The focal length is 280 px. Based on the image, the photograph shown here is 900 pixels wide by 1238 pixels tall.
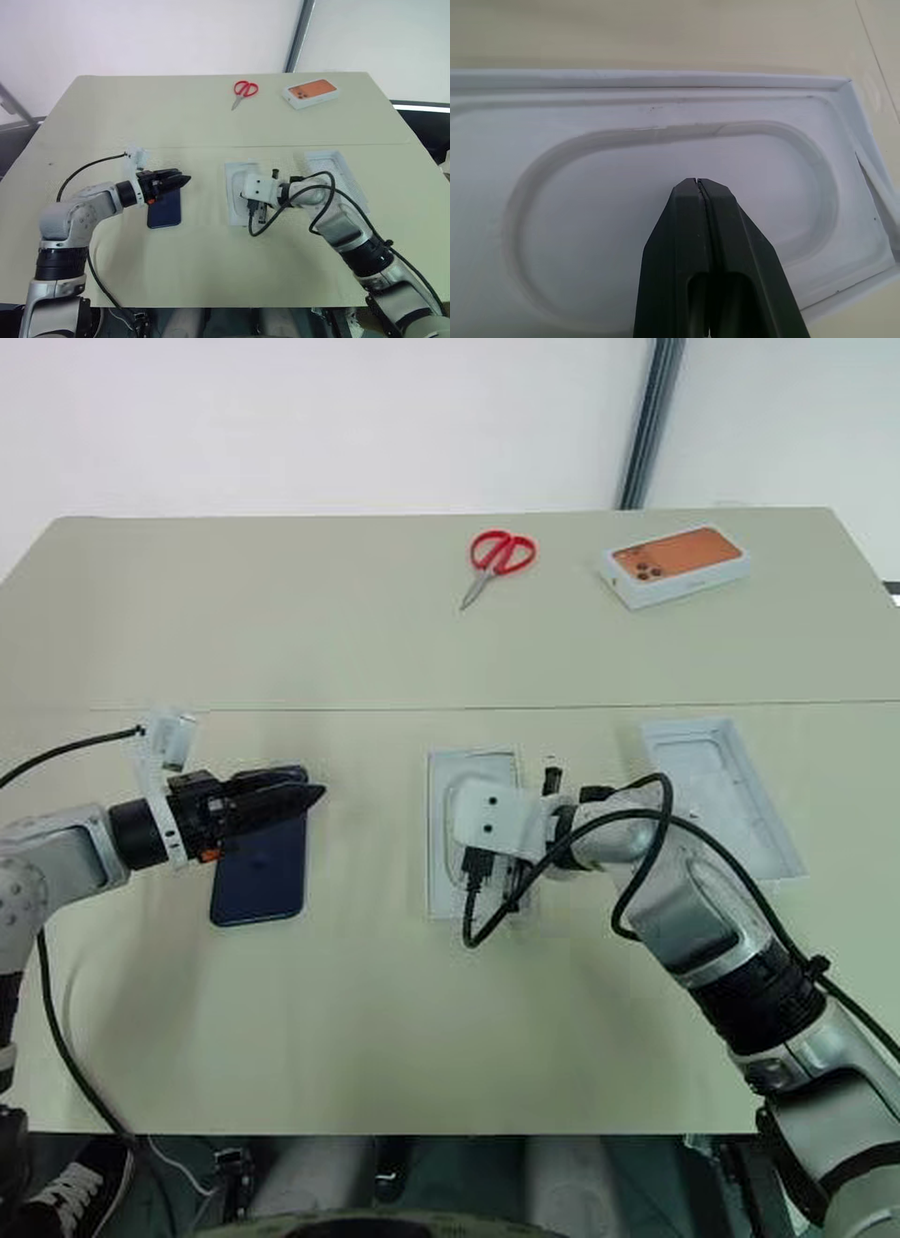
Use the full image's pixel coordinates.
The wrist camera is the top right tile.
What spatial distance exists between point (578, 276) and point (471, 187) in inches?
1.57

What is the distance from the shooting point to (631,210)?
0.310ft

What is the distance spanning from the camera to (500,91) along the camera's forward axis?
85 mm

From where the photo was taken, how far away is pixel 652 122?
10.1cm

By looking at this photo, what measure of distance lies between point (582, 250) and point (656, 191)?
31 millimetres

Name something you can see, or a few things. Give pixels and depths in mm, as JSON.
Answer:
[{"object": "flat white insert", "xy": [618, 211], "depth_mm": 93}]

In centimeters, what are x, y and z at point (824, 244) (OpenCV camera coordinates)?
(6.6, 3.2, 11.7)

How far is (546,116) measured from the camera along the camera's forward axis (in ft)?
0.29

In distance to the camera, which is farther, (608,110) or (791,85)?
(791,85)

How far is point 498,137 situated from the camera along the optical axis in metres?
0.08

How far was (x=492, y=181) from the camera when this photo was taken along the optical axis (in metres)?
0.08

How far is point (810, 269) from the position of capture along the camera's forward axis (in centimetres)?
11.1

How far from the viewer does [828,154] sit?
13.0 cm

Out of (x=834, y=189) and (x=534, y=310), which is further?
(x=834, y=189)

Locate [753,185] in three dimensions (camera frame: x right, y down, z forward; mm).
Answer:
(34, 7, 115)

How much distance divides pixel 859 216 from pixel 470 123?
0.521ft

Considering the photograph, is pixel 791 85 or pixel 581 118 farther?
pixel 791 85

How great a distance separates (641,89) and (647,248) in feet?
0.20
